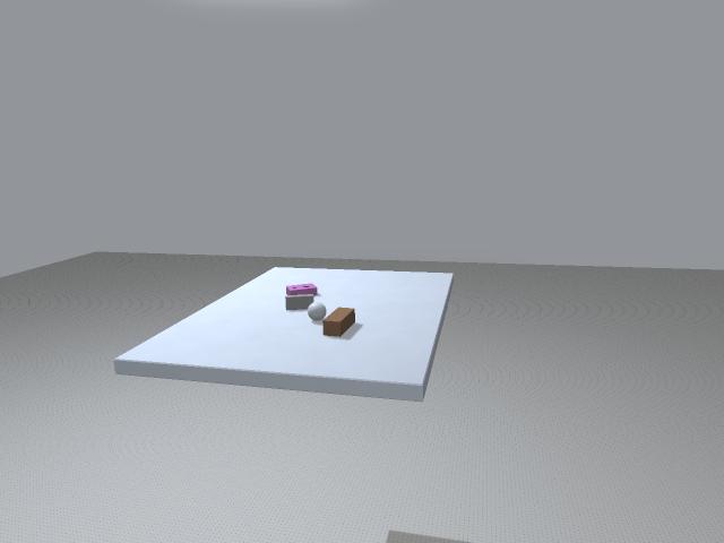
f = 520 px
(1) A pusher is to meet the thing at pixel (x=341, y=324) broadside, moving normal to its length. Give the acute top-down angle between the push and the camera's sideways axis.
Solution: 18 deg
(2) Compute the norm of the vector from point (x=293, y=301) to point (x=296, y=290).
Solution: 0.099 m
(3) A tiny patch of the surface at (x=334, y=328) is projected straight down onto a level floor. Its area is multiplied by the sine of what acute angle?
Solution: 0 deg
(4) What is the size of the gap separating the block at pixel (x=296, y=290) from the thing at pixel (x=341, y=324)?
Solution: 0.210 m
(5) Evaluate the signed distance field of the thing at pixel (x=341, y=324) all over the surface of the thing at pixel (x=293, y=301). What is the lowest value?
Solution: 0.109 m
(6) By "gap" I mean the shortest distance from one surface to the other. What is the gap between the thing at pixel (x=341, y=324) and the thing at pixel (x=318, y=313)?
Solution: 0.026 m
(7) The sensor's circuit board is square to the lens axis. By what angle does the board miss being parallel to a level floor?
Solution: 77 deg
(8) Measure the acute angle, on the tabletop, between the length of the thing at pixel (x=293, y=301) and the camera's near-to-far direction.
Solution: 83 deg
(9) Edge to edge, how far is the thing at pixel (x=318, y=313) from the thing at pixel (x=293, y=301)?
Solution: 0.065 m
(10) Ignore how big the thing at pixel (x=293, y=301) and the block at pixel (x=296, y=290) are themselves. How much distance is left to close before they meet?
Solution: 0.081 m
